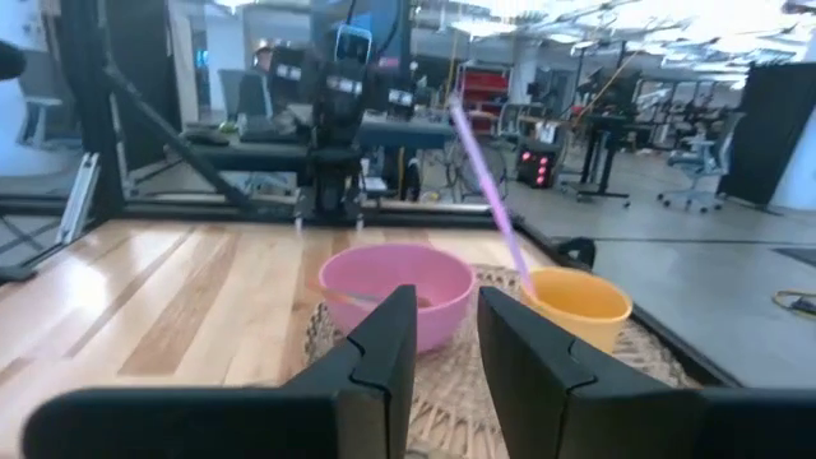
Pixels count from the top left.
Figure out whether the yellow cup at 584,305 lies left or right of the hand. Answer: Hmm, right.
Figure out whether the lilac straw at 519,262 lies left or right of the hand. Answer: Hmm, right.
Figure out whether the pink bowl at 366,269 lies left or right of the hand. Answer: Hmm, left.
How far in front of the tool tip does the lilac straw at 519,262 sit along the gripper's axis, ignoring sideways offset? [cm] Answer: About 18.5 centimeters.
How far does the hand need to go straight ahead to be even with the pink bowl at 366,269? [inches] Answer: I'd say 12.5 inches.
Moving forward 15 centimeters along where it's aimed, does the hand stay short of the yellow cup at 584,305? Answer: Yes
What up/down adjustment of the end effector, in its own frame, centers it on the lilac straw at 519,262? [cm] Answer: Go 7.5 centimeters down.
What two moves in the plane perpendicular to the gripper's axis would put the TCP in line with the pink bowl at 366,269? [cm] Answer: It's 5.9 centimeters left and 14.7 centimeters down in the gripper's frame.
